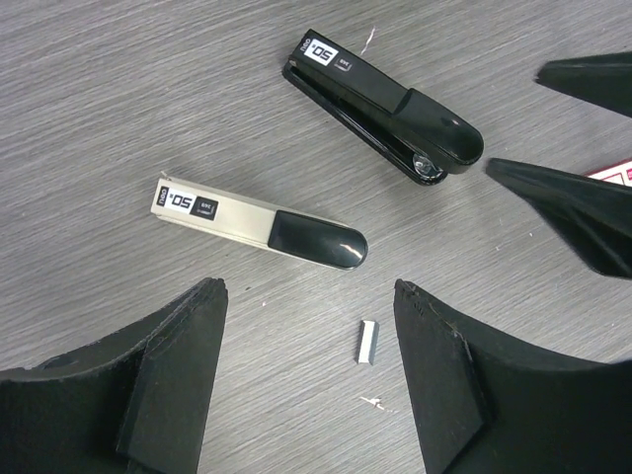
* **sideways move to the black stapler near [385, 109] (millimeters; count right as positive):** +49
* **sideways move to the beige stapler near [262, 222] (millimeters; positive means right):** -31
* **sideways move to the single staple strip near [367, 341] (millimeters; count right as positive):** +45
* **sideways move to the red-and-white box near [614, 169] (millimeters; use signs: + is right):** +267
* **depth at the single staple strip near [367, 341] (millimeters):** 315
* **fingertips to the beige stapler near [262, 222] along approach axis (millimeters):** 86
* **tool tip to the red-and-white box near [614, 169] along axis (millimeters):** 179
